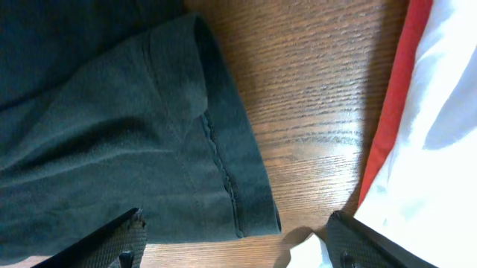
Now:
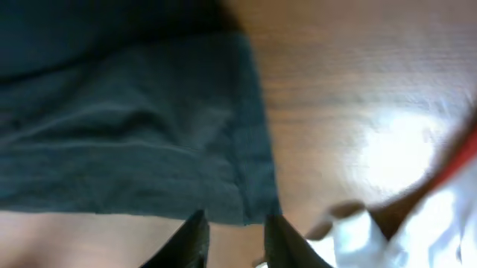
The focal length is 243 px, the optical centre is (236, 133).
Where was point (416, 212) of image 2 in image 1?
hidden
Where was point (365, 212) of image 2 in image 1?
[313, 235]
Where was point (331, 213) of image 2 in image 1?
[289, 242]
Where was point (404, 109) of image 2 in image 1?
[312, 145]
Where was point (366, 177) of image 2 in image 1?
[304, 204]
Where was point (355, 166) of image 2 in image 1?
[292, 196]
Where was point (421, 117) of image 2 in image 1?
[327, 149]
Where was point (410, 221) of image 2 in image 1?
hidden
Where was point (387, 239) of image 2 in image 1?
hidden
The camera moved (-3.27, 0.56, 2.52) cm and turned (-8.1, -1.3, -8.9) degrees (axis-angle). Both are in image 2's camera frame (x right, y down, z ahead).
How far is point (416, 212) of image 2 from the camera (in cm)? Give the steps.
In image 1: hidden, so can't triangulate
Estimated depth ≈ 13.6 cm
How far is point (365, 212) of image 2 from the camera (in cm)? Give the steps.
In image 1: (313, 235)
Lens distortion: small
Corrected for the turn = (313, 235) rotated by (8.1, 1.3, 8.9) degrees = (302, 208)
Parallax in x = 302 − 365 = -63 px
Pixels from centre = 302 − 236 = 66 px
Depth = (focal length × move right − pixels from centre × move ahead) / parallax = (243 × (-3.27) − 66 × 2.52) / (-63) = (-794.61 − 166.32) / (-63) = -960.93 / (-63) = 15.3 cm
